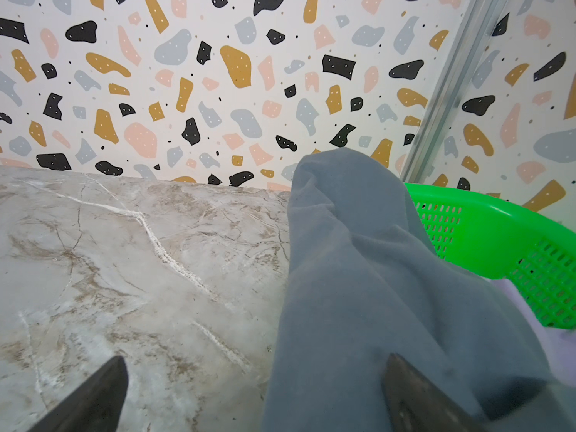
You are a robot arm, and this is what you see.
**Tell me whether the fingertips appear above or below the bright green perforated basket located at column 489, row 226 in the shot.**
Below.

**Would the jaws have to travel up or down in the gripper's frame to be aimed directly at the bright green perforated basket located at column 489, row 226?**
Down.

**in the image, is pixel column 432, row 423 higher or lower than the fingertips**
Lower.

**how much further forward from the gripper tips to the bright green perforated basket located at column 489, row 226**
Around 19.2 cm.

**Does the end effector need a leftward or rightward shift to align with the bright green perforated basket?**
Right.

